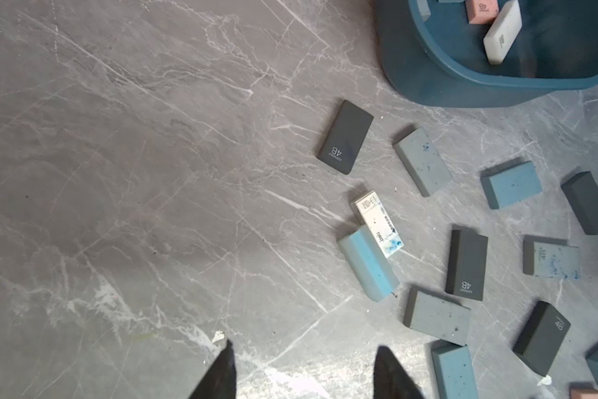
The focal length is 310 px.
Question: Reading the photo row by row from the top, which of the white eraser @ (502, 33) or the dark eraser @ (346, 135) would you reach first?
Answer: the white eraser

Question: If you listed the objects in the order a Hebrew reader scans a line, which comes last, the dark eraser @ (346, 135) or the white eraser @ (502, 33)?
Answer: the dark eraser

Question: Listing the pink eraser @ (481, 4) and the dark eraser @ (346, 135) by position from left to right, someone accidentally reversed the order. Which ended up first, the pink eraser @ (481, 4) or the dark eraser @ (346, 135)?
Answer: the pink eraser

